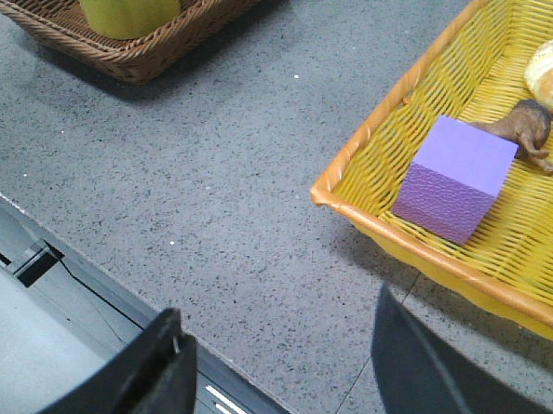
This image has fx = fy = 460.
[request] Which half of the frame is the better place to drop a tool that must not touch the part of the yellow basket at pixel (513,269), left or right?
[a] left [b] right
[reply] [a]
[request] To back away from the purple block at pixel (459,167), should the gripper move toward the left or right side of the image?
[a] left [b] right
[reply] [a]
